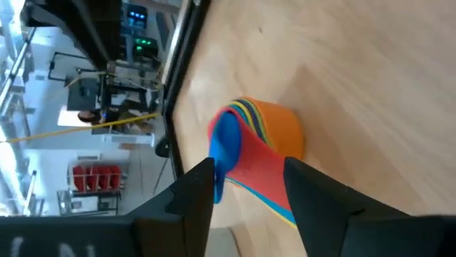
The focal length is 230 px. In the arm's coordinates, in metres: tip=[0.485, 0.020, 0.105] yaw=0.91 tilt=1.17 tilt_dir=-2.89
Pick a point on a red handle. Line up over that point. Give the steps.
Red handle: at (260, 168)
Going straight down, the gripper lands at: (380, 176)
Offset right in the image ≈ -0.037 m
Offset up in the image ≈ 0.005 m
Image right, in the arm's axes = (cos(yaw), sin(yaw)) = (cos(0.91), sin(0.91)) = (0.614, 0.790)
Image up, in the arm's axes = (-sin(yaw), cos(yaw)) = (-0.790, 0.614)
Move = offset right × image right + offset up × image up = -0.037 × (0.614, 0.790) + 0.005 × (-0.790, 0.614) = (-0.027, -0.026) m
Goal = tip + move = (0.485, 0.020) + (-0.027, -0.026) = (0.458, -0.006) m
Distance to move = √((-0.027)² + (-0.026)²) = 0.037 m
Already lined up (within 0.02 m)? 0.037 ≥ 0.02, so no
